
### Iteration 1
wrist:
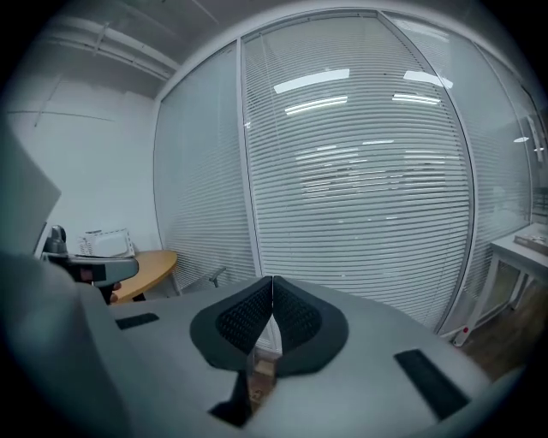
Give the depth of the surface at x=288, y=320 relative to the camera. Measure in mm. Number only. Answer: 79
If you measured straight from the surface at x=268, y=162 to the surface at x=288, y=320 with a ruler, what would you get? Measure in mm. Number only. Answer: 501

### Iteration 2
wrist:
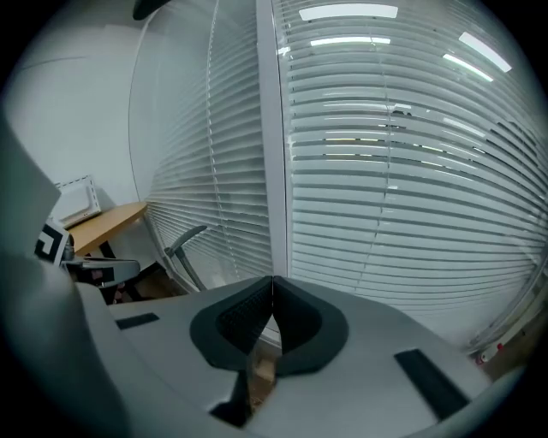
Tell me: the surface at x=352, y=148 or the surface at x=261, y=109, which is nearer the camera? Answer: surface at x=352, y=148
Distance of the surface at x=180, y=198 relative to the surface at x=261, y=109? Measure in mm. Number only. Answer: 388
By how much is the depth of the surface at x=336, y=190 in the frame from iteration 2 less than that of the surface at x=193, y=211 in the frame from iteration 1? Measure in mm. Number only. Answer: 504

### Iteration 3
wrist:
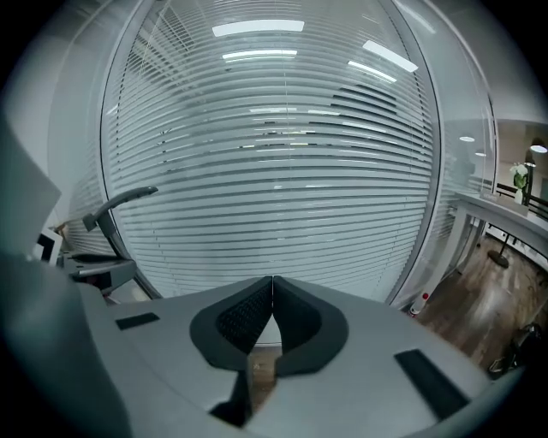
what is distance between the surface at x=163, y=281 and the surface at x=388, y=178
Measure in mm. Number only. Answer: 779
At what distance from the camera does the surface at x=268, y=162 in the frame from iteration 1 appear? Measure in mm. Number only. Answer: 486
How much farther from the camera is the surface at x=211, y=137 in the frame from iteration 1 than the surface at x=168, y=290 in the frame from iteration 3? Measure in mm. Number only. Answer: 217
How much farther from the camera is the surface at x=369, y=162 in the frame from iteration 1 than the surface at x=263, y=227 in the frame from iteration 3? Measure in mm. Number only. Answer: 59
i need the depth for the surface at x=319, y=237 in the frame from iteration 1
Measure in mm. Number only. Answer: 448
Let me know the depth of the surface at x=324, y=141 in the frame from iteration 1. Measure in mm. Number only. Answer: 402
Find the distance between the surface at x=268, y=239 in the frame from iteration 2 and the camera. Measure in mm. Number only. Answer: 269
